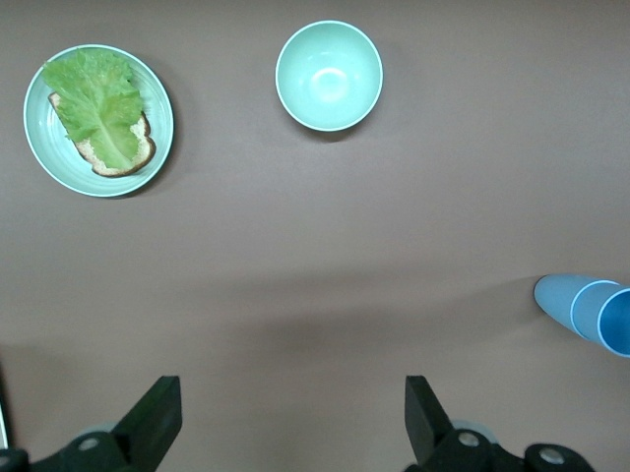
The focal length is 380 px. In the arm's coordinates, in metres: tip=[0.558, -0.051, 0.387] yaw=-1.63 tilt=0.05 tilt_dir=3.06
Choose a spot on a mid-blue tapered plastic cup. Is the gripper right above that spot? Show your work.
Mid-blue tapered plastic cup: pixel (602, 300)
Going straight down, the gripper lands at: (311, 244)
Error right in the image ≈ 0.335 m
Error up in the image ≈ -0.051 m
Image right, in the arm's axes = (cos(yaw), sin(yaw)) = (cos(-1.63), sin(-1.63)) = (-0.059, -0.998)
Image up, in the arm's axes = (-sin(yaw), cos(yaw)) = (0.998, -0.059)
Move = error right × image right + error up × image up = 0.335 × (-0.059, -0.998) + (-0.051) × (0.998, -0.059) = (-0.071, -0.331) m
Goal = tip + move = (0.558, -0.051) + (-0.071, -0.331) = (0.487, -0.382) m
Length of the move = √((-0.071)² + (-0.331)²) = 0.339 m
Lined up (within 0.02 m)? 0.339 ≥ 0.02, so no
